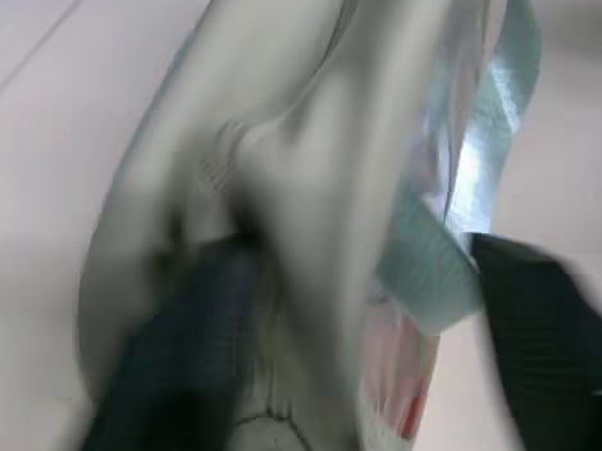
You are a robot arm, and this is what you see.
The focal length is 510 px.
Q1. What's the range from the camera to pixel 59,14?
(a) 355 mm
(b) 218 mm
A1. (a) 355 mm

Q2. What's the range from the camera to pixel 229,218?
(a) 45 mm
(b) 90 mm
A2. (b) 90 mm

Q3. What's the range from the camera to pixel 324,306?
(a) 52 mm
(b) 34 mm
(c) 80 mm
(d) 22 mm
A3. (c) 80 mm

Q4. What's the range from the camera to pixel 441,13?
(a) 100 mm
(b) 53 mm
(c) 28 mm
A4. (a) 100 mm

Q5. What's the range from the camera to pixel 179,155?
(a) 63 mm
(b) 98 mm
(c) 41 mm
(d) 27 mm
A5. (b) 98 mm

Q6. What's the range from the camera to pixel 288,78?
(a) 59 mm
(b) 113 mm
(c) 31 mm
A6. (b) 113 mm

